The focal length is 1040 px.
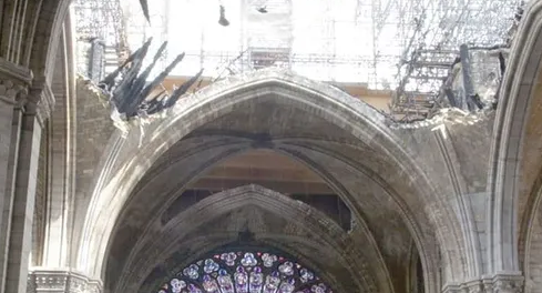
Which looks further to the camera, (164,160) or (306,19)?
(306,19)

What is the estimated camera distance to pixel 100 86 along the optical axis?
18.9 m

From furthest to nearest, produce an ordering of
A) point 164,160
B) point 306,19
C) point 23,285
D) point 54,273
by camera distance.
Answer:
point 306,19, point 164,160, point 54,273, point 23,285

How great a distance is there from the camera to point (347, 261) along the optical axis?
87.5ft

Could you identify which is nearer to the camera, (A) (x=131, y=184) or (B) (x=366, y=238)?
(A) (x=131, y=184)

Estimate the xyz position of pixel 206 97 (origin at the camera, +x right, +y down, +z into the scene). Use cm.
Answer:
(-125, -95, 2021)

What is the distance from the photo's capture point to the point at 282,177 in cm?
2619

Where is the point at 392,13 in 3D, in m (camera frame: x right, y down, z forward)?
(2.94, -3.20, 25.64)

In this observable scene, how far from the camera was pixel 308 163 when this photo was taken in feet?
76.8

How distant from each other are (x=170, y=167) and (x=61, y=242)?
5.04 metres

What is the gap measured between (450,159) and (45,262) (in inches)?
307

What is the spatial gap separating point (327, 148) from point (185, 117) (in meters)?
4.00

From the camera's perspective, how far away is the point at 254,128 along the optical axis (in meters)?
22.3

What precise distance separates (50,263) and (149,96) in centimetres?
480

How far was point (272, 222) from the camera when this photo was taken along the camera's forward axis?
1074 inches

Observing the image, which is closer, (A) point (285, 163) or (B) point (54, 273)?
(B) point (54, 273)

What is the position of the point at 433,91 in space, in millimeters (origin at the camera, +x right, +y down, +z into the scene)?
(3552, -1189, 23125)

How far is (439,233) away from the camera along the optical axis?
20.0 metres

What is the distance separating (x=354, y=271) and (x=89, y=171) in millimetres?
9902

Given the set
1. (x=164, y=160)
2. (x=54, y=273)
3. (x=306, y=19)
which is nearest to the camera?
(x=54, y=273)

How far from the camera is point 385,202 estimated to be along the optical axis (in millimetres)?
23764

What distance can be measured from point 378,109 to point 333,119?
1.95m

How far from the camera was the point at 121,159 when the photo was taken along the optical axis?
63.2 feet
